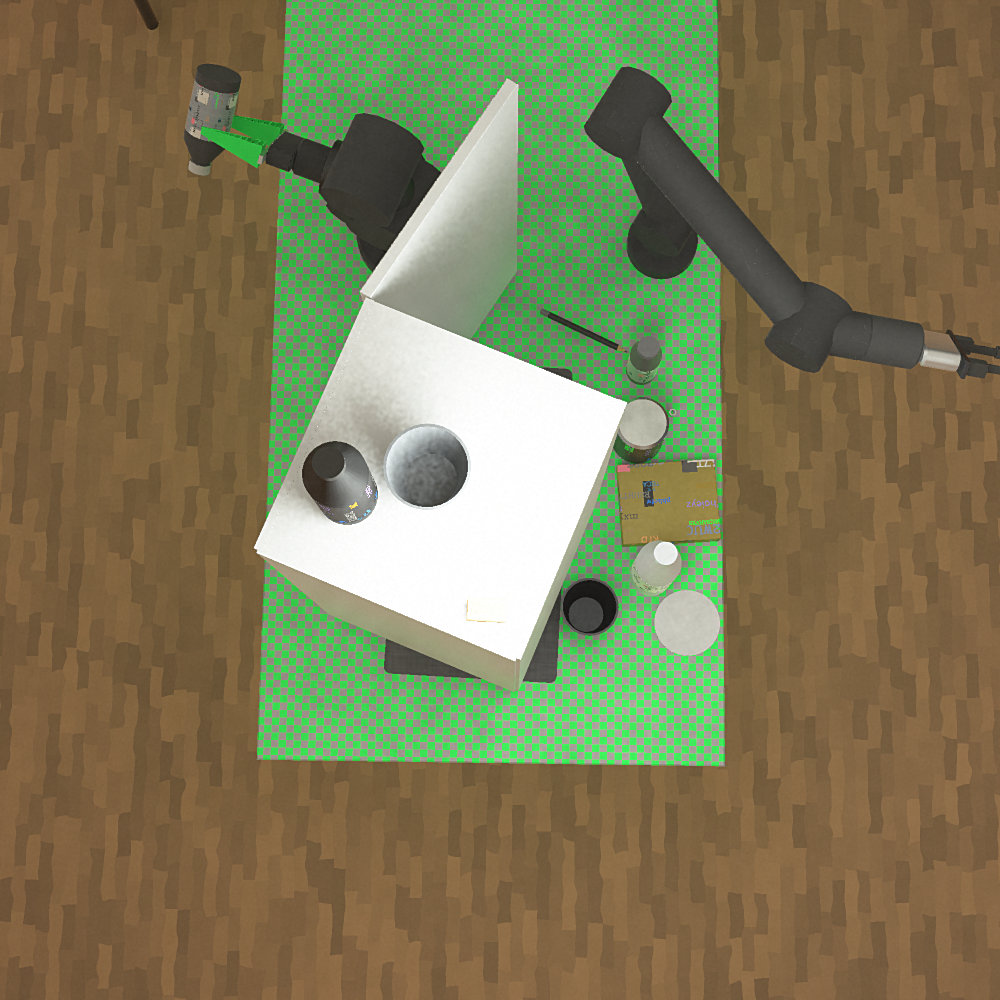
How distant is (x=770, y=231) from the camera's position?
3239 mm

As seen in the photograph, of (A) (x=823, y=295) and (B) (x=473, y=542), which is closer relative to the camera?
(B) (x=473, y=542)

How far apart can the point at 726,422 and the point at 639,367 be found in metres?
0.98

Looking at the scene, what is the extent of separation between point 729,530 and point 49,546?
1.34 metres

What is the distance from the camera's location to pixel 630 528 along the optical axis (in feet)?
7.41

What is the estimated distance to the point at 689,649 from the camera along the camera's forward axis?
225.4 cm

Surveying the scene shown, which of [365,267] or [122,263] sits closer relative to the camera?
[365,267]

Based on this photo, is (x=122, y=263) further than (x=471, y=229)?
Yes

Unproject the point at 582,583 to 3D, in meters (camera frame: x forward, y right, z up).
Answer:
(2.175, 0.112, -0.114)

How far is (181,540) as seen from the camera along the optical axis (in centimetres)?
314.3

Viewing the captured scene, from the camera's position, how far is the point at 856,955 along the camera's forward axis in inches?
118.15

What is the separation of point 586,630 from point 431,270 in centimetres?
64.2

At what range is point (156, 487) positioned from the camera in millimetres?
3161

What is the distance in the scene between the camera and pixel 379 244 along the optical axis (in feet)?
7.30

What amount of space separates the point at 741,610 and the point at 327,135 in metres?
1.28

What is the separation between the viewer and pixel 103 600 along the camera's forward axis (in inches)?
123.00

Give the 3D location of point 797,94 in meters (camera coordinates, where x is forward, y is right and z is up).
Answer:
(3.288, 0.613, 0.835)
